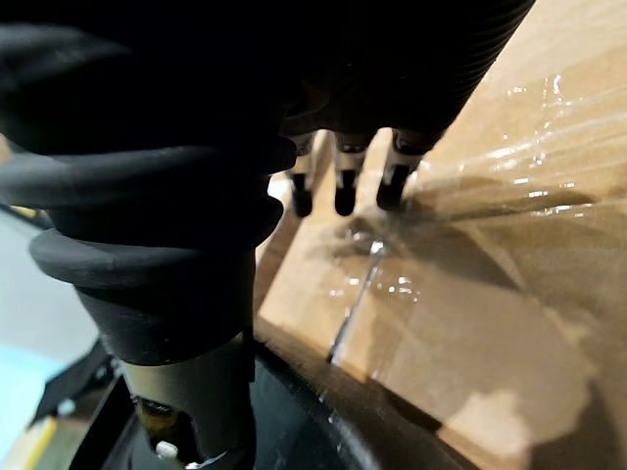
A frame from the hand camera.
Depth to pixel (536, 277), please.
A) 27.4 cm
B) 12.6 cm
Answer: B)
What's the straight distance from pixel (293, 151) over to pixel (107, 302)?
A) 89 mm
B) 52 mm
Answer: B)
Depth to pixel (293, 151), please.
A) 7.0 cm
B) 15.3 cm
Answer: A)
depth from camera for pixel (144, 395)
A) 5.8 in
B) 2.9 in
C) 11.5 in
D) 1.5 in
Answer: B)
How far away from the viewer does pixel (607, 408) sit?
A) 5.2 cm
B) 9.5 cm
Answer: B)
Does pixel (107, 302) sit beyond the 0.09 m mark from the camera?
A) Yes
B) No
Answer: B)
